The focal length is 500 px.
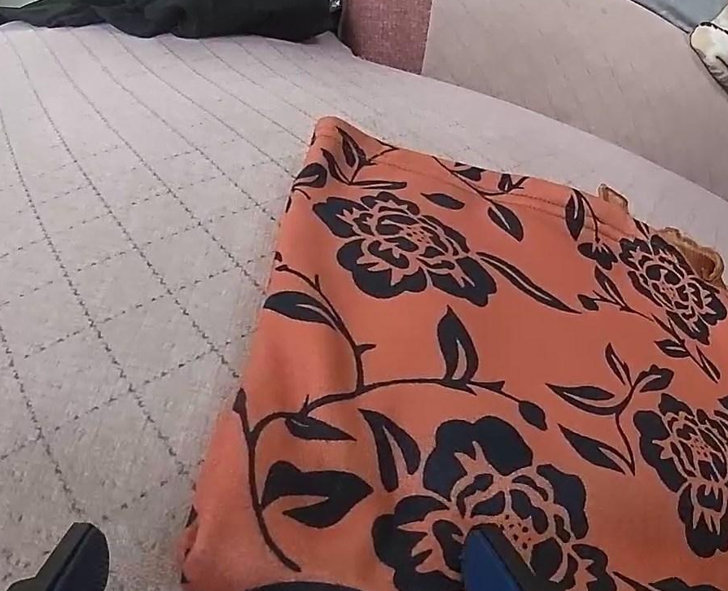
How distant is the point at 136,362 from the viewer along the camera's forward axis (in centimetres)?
16.5

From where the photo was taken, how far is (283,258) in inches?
7.16

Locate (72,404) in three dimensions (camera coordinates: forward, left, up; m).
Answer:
(0.145, 0.097, -0.034)

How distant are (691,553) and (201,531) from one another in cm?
16.1

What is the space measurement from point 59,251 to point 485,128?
389 mm

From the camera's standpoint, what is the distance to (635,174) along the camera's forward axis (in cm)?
49.7

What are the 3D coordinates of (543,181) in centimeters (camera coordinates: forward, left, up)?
(28.5, -10.9, 7.2)

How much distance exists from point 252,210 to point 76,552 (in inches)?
7.77

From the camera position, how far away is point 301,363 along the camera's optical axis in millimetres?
147

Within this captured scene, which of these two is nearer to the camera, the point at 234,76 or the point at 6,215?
the point at 6,215

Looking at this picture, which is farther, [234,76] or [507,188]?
[234,76]

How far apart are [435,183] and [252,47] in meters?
0.337

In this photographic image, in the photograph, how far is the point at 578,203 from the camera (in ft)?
0.921

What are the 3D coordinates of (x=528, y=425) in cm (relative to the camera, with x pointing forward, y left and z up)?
(15.4, -5.5, -4.0)

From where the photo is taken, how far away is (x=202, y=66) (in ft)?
1.402

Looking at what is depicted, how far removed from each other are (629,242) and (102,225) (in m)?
0.298

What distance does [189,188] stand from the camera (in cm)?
25.9

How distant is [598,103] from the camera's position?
1.722ft

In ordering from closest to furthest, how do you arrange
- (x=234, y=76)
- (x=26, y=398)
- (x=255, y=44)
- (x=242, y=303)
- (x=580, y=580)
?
(x=580, y=580), (x=26, y=398), (x=242, y=303), (x=234, y=76), (x=255, y=44)

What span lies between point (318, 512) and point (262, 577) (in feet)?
0.072

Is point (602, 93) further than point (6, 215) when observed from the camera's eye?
Yes

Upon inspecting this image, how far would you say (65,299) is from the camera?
0.181m

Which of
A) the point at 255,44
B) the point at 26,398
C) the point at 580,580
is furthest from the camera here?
the point at 255,44
